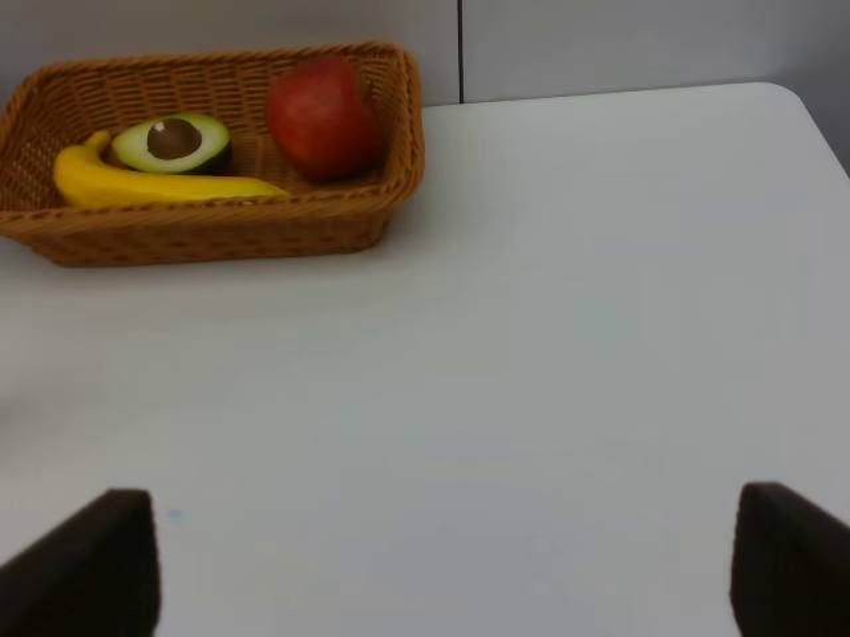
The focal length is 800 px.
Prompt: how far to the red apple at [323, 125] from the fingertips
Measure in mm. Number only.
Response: 448

